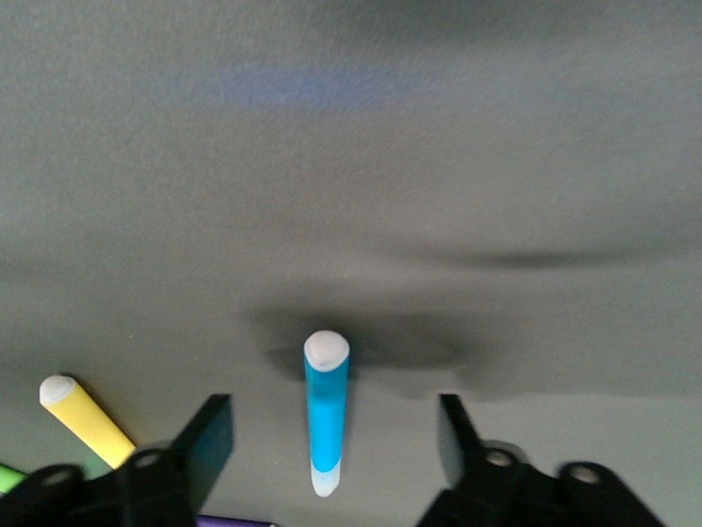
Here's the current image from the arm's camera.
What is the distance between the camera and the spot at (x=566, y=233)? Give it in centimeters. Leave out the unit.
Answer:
10.5
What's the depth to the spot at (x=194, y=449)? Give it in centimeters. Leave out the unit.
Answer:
12.2
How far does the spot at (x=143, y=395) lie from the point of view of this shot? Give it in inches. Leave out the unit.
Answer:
8.1
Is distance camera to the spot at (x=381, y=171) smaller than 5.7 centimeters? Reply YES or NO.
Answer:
NO
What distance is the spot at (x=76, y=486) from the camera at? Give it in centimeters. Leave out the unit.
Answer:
10.0
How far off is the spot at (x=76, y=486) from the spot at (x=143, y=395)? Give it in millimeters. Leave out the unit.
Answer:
112
